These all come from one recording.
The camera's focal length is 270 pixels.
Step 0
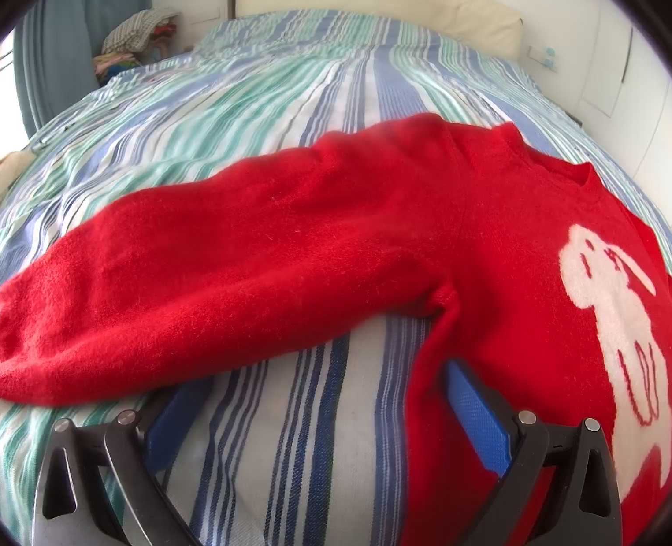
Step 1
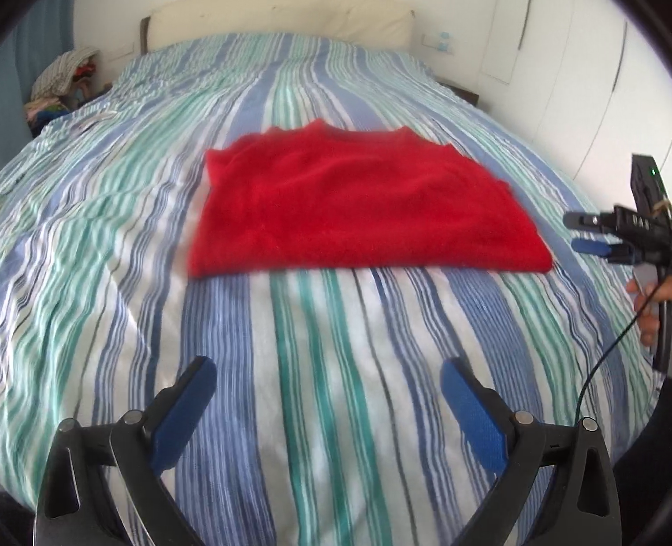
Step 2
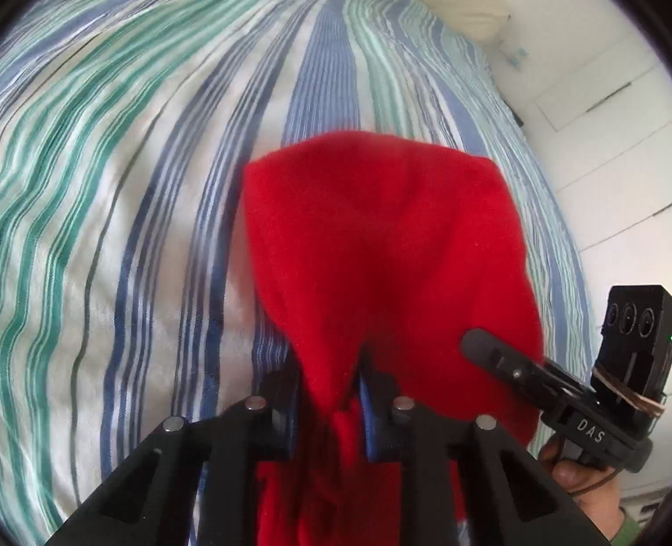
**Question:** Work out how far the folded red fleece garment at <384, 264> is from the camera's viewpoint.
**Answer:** 12.6 cm.

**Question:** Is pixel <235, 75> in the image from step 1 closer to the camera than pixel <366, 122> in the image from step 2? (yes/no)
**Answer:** No.

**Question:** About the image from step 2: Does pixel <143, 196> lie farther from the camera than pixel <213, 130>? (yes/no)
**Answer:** No.

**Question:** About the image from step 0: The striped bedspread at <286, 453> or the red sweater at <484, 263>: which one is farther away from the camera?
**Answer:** The red sweater.

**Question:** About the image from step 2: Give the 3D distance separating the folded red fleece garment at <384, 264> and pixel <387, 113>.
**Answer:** 16.5 cm.

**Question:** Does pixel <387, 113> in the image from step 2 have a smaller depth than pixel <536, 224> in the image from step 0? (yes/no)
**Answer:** No.

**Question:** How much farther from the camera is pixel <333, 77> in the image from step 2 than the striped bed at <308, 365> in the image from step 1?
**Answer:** 4.5 cm.

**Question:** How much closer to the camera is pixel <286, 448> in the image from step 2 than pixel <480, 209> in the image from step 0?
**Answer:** 7.4 cm.

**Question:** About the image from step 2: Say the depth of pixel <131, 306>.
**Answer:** 8.1 cm.

